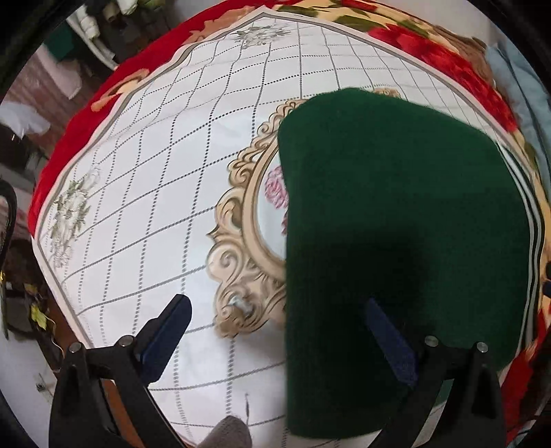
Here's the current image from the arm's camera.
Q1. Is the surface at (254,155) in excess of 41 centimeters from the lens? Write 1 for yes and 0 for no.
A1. 0

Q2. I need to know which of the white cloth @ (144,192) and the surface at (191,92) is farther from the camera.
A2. The surface at (191,92)

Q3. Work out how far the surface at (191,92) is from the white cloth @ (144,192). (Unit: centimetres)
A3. About 16.9 centimeters

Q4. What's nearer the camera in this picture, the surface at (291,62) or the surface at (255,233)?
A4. The surface at (255,233)

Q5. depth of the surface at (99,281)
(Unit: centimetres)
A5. About 18.1 centimeters

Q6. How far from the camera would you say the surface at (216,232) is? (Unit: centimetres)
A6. About 19.4 centimeters

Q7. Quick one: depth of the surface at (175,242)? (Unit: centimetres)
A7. About 19.3 centimeters

